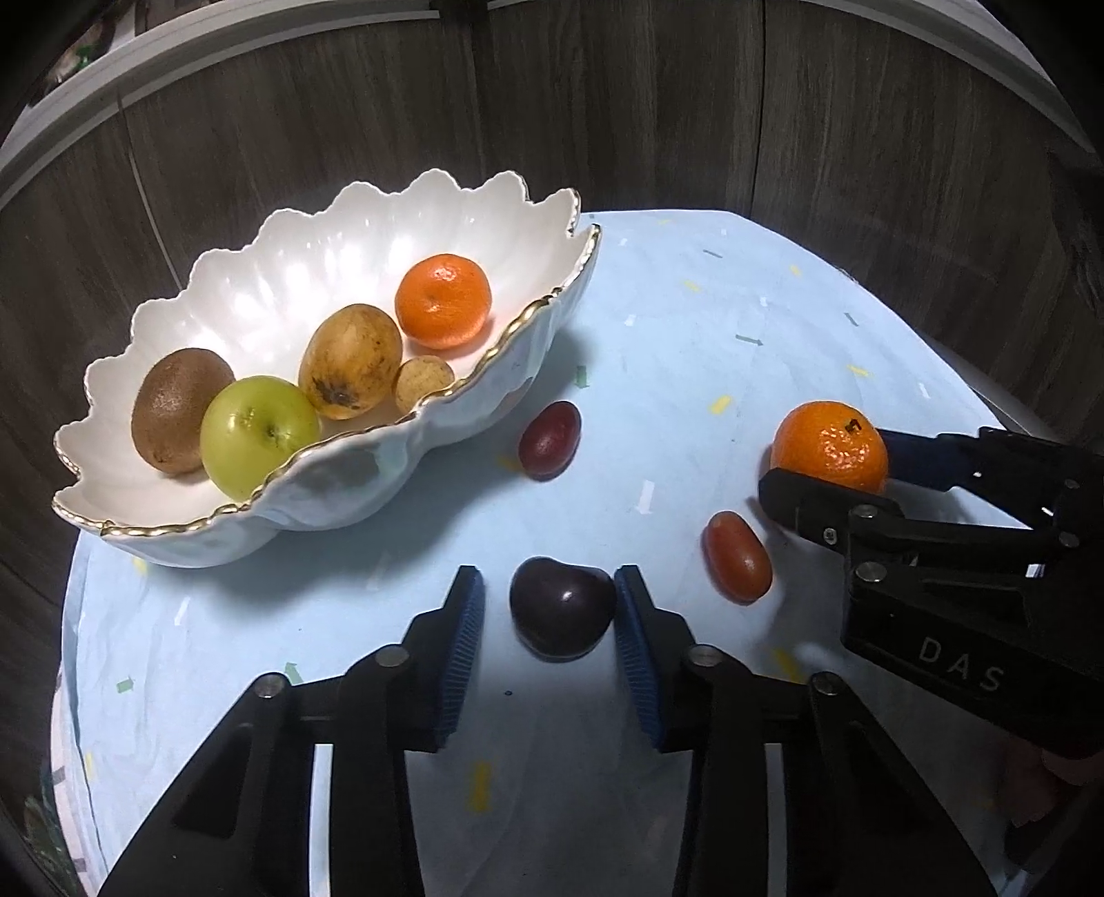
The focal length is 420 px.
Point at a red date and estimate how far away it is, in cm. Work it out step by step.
Pixel: (550, 440)
Edge pixels: (530, 422), (572, 458)
Apparent span = √((572 − 530)² + (458 − 422)²) = 55 px
Actual span ≈ 2.0 cm
Distance from the camera = focal length × actual span / apparent span = 420 × 2.0 / 55 = 15.3 cm
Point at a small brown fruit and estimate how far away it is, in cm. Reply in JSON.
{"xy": [354, 353], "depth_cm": 12.9}
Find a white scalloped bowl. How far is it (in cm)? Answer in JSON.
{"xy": [254, 303], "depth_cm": 22.5}
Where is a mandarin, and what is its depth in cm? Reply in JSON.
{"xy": [442, 300], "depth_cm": 16.8}
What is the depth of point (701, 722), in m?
0.064
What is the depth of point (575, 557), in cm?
13.4
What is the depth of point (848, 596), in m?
0.066
